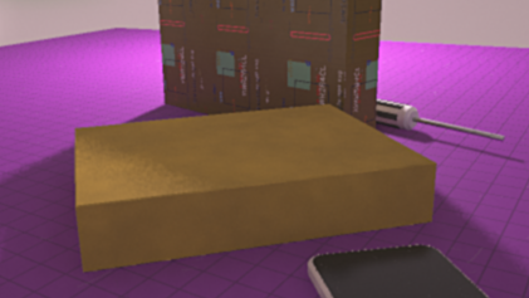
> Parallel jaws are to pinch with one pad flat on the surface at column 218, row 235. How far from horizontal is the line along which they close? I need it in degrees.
0
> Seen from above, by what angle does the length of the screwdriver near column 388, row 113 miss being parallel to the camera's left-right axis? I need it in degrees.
48
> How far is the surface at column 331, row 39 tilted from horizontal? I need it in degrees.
90
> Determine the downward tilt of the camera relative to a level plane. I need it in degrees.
18
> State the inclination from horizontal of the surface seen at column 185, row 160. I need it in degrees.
0
